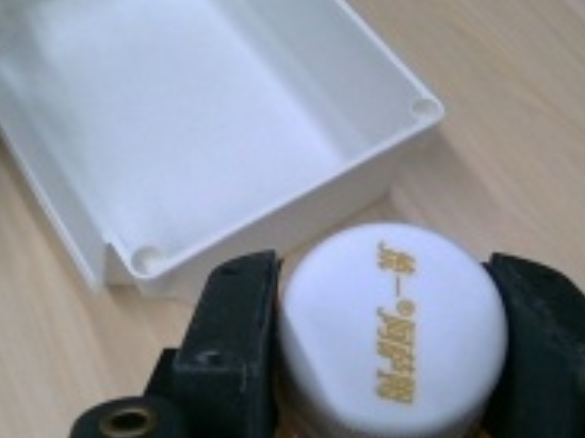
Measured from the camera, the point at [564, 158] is 472 mm away.
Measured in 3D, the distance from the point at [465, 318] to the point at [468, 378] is 8 mm.
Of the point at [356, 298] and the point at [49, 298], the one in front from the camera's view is the point at [356, 298].
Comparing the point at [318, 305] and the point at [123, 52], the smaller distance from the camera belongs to the point at [318, 305].
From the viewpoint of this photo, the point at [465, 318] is 85 mm away.
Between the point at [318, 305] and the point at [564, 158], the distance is 431 mm.
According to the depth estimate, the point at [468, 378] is 80 mm from the camera.
